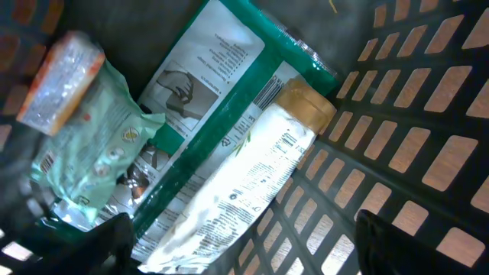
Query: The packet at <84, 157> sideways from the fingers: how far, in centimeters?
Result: 13.0cm left, approximately.
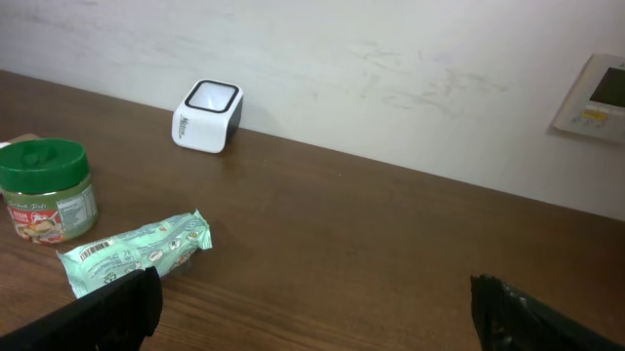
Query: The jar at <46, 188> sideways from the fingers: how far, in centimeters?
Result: 23.3cm left, approximately.
